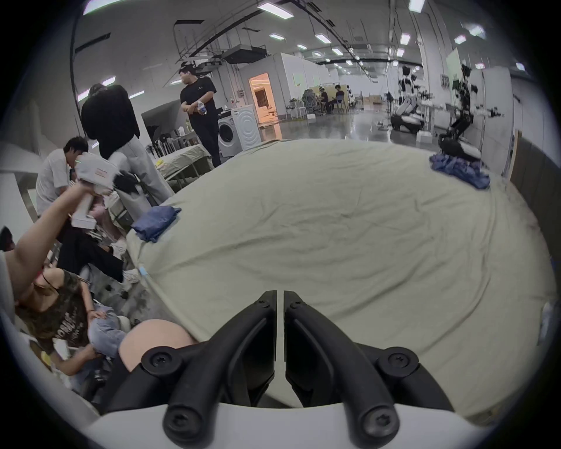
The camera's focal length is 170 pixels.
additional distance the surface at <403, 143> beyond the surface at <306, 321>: 2.023 meters.
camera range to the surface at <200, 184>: 0.801 meters.
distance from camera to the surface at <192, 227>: 0.485 meters.
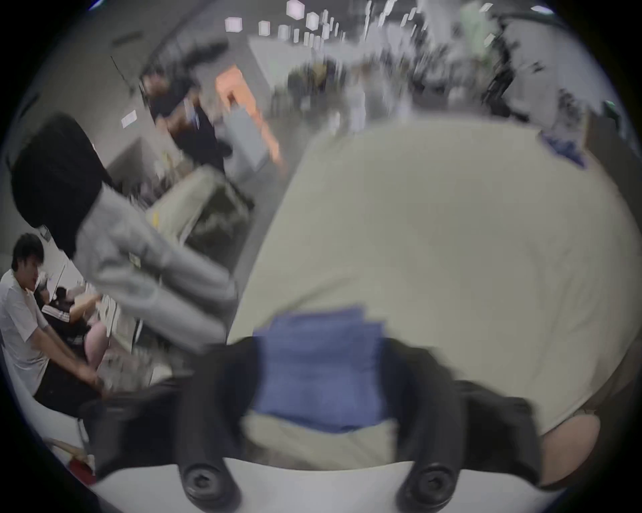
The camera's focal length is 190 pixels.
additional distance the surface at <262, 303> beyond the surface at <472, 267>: 0.125 meters.
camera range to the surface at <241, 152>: 1.970 meters.
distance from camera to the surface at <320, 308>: 0.349 meters.
